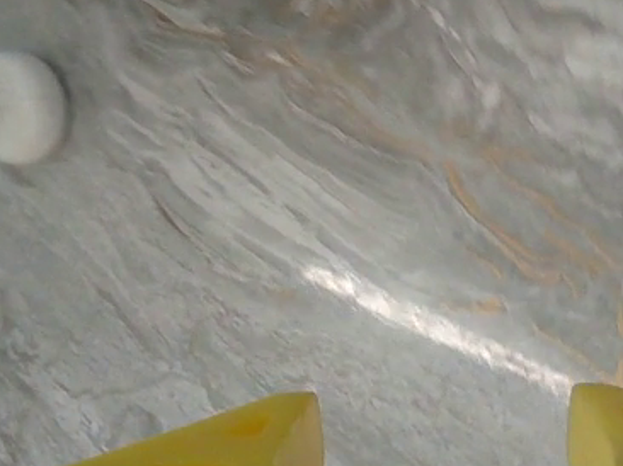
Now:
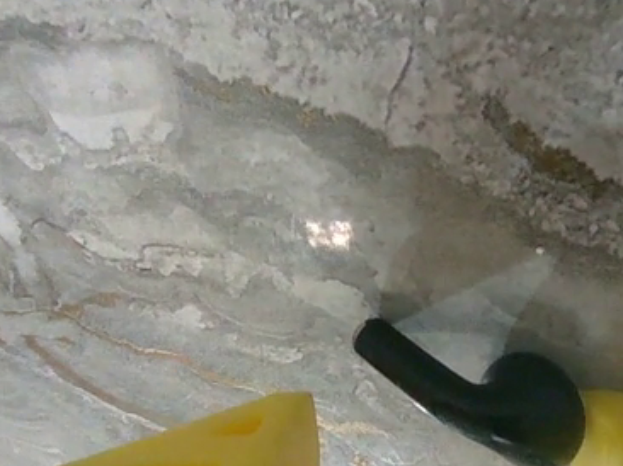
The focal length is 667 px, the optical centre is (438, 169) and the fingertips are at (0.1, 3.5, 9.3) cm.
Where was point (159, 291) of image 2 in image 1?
[558, 159]
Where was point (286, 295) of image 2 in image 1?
out of view
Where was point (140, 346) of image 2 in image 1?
[521, 185]
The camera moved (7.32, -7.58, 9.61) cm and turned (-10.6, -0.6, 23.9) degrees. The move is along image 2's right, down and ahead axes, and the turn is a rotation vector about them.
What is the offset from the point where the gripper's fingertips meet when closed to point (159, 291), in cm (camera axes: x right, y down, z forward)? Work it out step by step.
Same point in image 1: (558, 159)
Lens distortion: small
With the camera's turn undone = (558, 159) rotated by (10.6, 0.6, -23.9) degrees = (528, -14)
Disparity in x = 528 - 159 = 369 px
Pixels from centre = 528 - 438 = 90 px
Depth = (focal length * move right - pixels from centre * move ahead) / disparity = (667 * 7.32 - 90 * 9.61) / 369 = (4882.44 - 864.9) / 369 = 4017.54 / 369 = 10.9 cm
Right of the camera = (x - centre x) * depth / focal length = (159 - 438) * 10.9 / 667 = -4.6 cm
Down from the camera = (y - centre y) * depth / focal length = (291 - 169) * 10.9 / 667 = 2.0 cm
From the fingertips = (right, down, depth) - fingertips = (-4.6, 2.0, 10.9) - (0.1, 3.5, 9.3) = (-4.7, -1.5, 1.6) cm
Would closing now pinch that exact spot? no
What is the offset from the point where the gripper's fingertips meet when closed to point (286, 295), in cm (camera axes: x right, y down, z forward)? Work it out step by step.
Same point in image 1: out of view, so can't triangulate
Depth ~ 9.9 cm
Right of the camera = (x - centre x) * depth / focal length = (286 - 438) * 9.9 / 667 = -2.3 cm
Down from the camera = (y - centre y) * depth / focal length = (295 - 169) * 9.9 / 667 = 1.9 cm
From the fingertips = (right, down, depth) - fingertips = (-2.3, 1.9, 9.9) - (0.1, 3.5, 9.3) = (-2.4, -1.6, 0.6) cm
Would closing now pinch that exact spot? maybe
